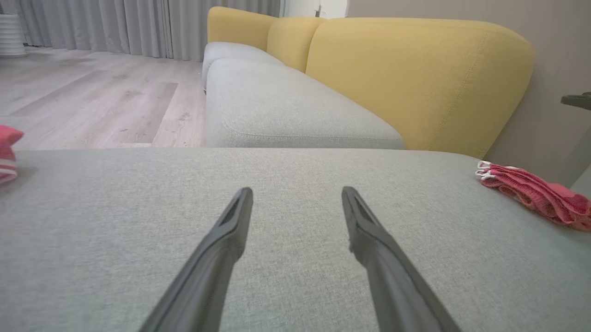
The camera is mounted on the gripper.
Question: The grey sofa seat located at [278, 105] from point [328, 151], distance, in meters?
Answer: About 0.292 meters

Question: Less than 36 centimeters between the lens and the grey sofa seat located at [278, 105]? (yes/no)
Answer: No

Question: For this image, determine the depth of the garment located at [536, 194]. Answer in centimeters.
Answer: About 31.8 centimeters

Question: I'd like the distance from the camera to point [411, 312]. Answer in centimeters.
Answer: About 5.4 centimeters

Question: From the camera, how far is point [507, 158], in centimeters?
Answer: About 73.6 centimeters

